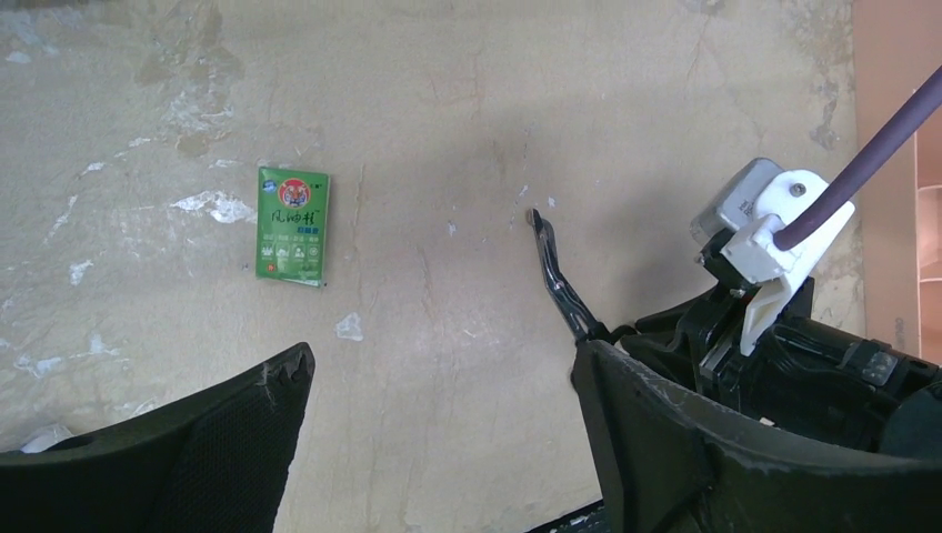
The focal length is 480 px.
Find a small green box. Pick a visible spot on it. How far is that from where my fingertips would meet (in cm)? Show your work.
Where the fingertips would meet: pixel (453, 352), depth ≈ 14.8 cm
Small green box: pixel (292, 191), depth ≈ 24.3 cm
Ahead = object depth − fingertip depth = 24.3 − 14.8 = 9.5 cm
Right of the fingertips ≈ -8.7 cm
Down from the fingertips ≈ -6.6 cm
Distance = √(ahead² + right² + down²) = √(9.5² + (-8.7)² + (-6.6)²) = 14.5 cm
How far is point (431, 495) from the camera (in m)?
0.313
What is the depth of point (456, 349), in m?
0.307
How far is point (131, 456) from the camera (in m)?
0.071
